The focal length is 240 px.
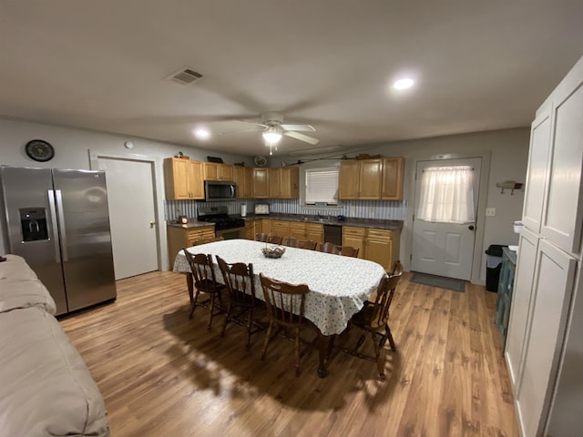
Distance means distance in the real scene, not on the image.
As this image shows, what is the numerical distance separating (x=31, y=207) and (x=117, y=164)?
4.94 feet

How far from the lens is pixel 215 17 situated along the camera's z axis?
128 centimetres

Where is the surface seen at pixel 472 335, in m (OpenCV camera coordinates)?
(1.88, 1.22, 2.54)

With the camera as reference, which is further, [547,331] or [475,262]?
[475,262]

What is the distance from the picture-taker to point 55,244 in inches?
110

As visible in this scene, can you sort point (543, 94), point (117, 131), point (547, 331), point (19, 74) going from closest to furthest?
point (547, 331)
point (19, 74)
point (543, 94)
point (117, 131)

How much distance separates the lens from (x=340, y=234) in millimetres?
4711

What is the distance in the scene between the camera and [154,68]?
179 cm

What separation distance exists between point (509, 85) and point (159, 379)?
3751 mm

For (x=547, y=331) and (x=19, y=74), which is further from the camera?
(x=19, y=74)

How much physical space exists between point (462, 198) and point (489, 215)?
45 cm

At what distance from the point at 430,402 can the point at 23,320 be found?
240 cm

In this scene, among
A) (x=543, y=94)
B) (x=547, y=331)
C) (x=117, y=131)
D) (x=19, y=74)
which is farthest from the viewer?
(x=117, y=131)

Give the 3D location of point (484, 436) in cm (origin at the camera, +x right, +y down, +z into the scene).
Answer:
(119, 135, 151)

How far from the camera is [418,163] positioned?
4.26m

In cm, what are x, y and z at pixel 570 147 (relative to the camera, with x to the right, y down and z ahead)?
(131, -33, 114)

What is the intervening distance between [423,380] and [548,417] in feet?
2.86

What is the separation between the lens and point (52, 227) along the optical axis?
2.75 meters

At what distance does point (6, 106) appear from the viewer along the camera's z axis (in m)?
2.53

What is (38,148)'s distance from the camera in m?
3.12

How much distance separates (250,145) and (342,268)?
3.25 meters

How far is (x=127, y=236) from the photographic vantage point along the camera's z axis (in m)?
4.13

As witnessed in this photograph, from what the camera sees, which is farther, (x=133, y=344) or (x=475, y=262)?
(x=475, y=262)
